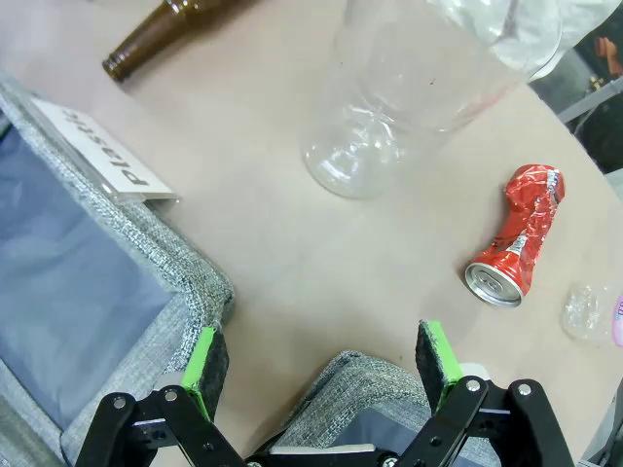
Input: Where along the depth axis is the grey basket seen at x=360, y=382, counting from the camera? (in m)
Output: About 0.179 m from the camera.
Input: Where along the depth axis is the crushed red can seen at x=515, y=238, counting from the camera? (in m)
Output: About 0.244 m from the camera.
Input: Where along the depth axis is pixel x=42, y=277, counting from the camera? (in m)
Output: About 0.221 m from the camera.
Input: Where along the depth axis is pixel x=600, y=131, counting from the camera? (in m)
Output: About 1.192 m from the camera.
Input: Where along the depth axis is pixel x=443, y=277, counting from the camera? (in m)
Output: About 0.275 m from the camera.
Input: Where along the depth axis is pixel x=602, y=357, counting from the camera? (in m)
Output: About 0.296 m from the camera.
